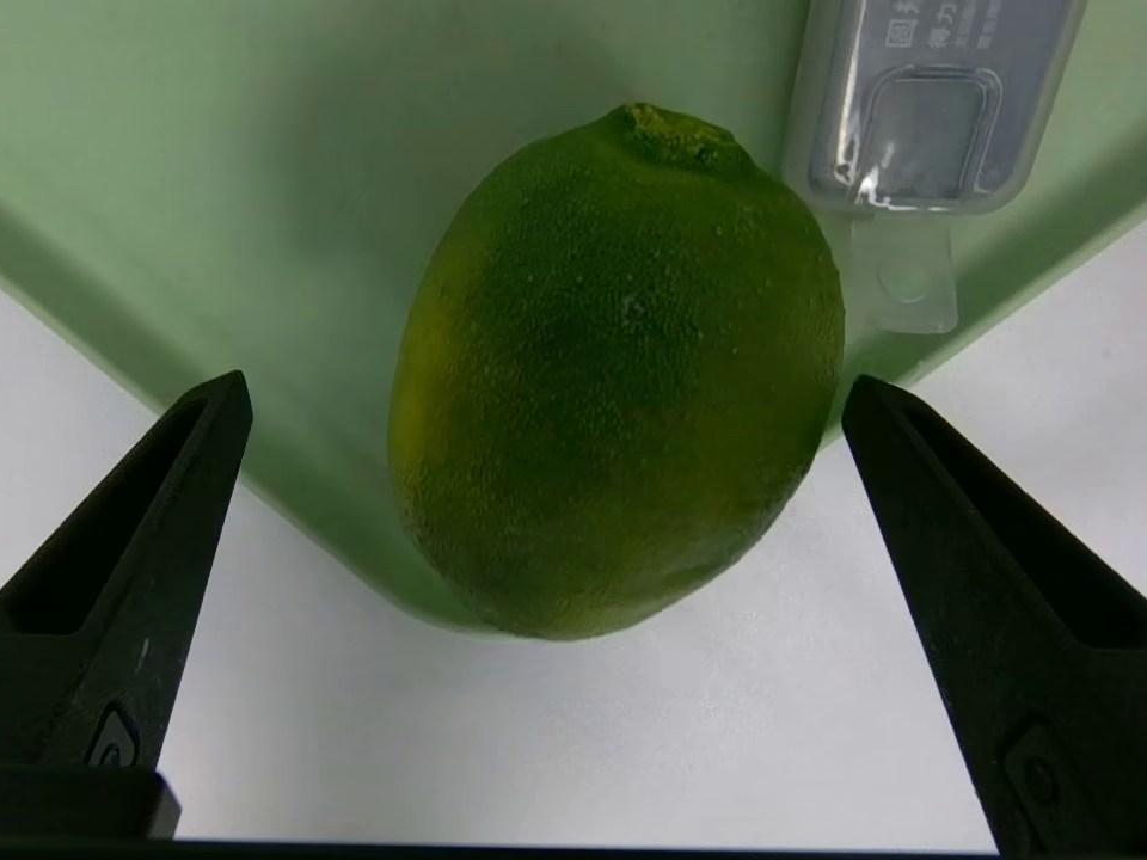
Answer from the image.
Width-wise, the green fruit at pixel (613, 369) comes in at 2.9 inches.
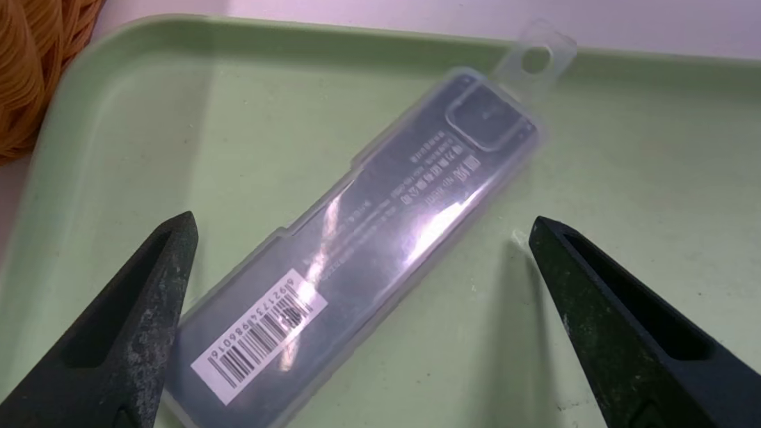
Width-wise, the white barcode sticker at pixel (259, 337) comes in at 0.5 inches.
